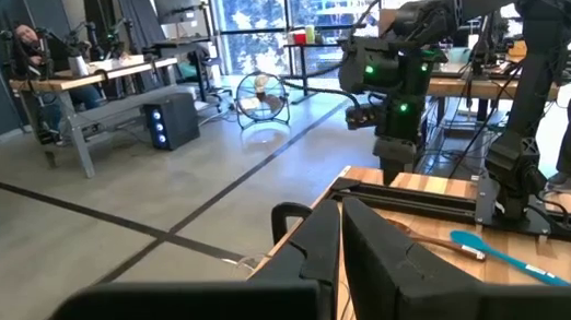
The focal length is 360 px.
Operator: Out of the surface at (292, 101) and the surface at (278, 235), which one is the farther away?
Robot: surface at (292, 101)
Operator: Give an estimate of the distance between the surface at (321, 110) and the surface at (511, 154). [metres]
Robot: 3.90
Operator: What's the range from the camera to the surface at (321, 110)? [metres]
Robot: 4.45
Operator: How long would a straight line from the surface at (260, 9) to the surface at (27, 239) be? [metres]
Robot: 4.13
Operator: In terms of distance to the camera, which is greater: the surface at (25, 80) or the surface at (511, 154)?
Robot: surface at (25, 80)
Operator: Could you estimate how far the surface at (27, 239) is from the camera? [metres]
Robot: 2.42
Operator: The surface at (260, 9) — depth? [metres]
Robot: 5.20
